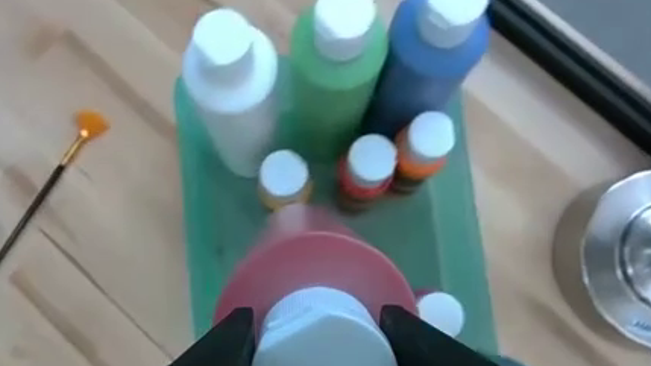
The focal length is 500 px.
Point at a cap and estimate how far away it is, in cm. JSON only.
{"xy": [345, 11], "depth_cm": 22.2}
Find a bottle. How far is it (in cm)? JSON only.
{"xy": [229, 67], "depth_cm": 22.5}
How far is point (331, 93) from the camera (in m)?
0.25
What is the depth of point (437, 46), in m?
0.24
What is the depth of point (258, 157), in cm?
33.3
